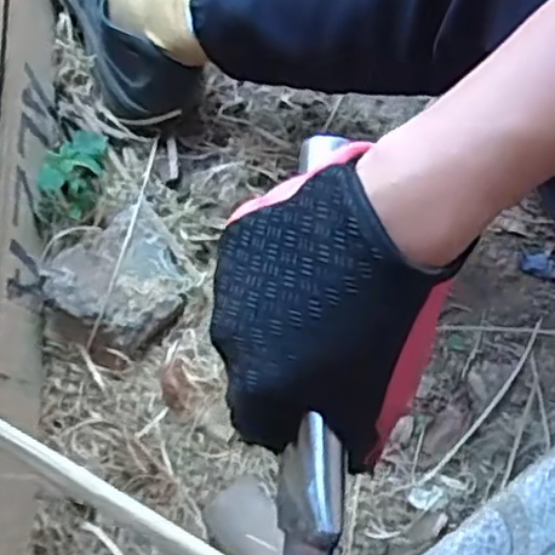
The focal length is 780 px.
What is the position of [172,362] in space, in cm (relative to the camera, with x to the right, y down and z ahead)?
(-8.0, 6.6, 63.8)

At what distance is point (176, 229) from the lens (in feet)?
2.247

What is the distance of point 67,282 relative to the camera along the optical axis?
24.99 inches

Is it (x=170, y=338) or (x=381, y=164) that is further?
(x=170, y=338)

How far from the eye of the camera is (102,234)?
0.678 metres

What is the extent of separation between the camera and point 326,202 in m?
0.307

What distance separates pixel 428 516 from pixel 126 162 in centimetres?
39.3

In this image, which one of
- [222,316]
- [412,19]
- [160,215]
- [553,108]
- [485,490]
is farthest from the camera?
[160,215]

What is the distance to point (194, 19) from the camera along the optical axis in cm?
63.8

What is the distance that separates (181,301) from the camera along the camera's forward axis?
661 millimetres

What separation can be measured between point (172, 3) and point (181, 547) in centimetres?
44.3

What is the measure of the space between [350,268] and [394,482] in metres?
0.373

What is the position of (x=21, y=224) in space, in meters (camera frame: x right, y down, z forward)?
(-0.199, -0.043, 0.653)

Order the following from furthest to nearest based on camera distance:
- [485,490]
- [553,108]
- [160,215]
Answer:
[160,215] → [485,490] → [553,108]

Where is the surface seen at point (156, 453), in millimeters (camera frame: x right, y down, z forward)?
(-90, 135, 634)

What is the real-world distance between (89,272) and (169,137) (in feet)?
0.488

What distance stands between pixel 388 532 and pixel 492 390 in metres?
0.140

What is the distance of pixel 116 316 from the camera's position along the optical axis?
0.647 m

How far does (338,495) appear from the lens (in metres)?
0.339

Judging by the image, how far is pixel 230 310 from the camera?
1.075ft

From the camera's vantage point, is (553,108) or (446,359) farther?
(446,359)

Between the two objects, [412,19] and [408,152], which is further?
[412,19]

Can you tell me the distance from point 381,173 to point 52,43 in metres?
0.526
